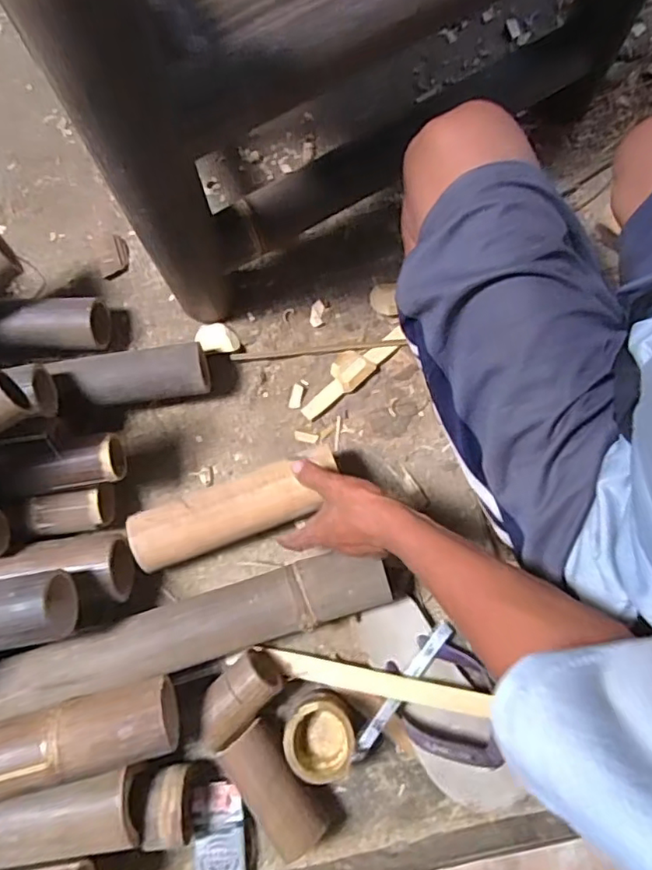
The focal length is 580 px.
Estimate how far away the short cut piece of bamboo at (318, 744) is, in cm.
62.4
